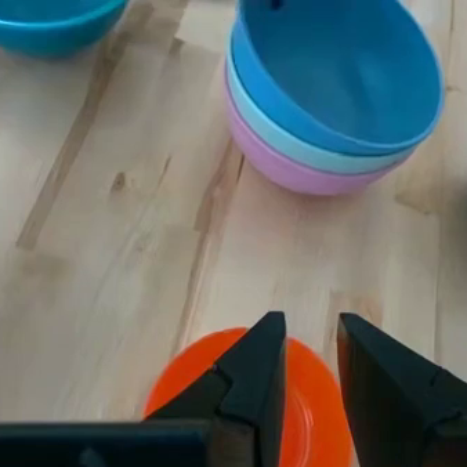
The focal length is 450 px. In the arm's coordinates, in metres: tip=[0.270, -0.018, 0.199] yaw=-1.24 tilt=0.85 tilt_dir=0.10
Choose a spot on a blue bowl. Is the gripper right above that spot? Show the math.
Blue bowl: pixel (340, 71)
Going straight down, the gripper lands at: (210, 421)
Offset right in the image ≈ 0.076 m
Offset up in the image ≈ 0.247 m
Image right, in the arm's axes = (cos(yaw), sin(yaw)) = (cos(-1.24), sin(-1.24)) = (0.325, -0.946)
Image up, in the arm's axes = (-sin(yaw), cos(yaw)) = (0.946, 0.325)
Move = offset right × image right + offset up × image up = 0.076 × (0.325, -0.946) + 0.247 × (0.946, 0.325) = (0.258, 0.008) m
Target = tip + move = (0.270, -0.018) + (0.258, 0.008) = (0.528, -0.010) m
Length of the move = √(0.258² + 0.008²) = 0.258 m
Lined up (within 0.02 m)? 0.258 ≥ 0.02, so no
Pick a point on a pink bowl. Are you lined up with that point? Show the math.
Pink bowl: pixel (300, 178)
Going straight down, the gripper lands at: (210, 421)
Offset right in the image ≈ 0.042 m
Offset up in the image ≈ 0.145 m
Image right, in the arm's axes = (cos(yaw), sin(yaw)) = (cos(-1.24), sin(-1.24)) = (0.325, -0.946)
Image up, in the arm's axes = (-sin(yaw), cos(yaw)) = (0.946, 0.325)
Move = offset right × image right + offset up × image up = 0.042 × (0.325, -0.946) + 0.145 × (0.946, 0.325) = (0.151, 0.007) m
Target = tip + move = (0.270, -0.018) + (0.151, 0.007) = (0.421, -0.011) m
Length of the move = √(0.151² + 0.007²) = 0.151 m
Lined up (within 0.02 m)? 0.151 ≥ 0.02, so no
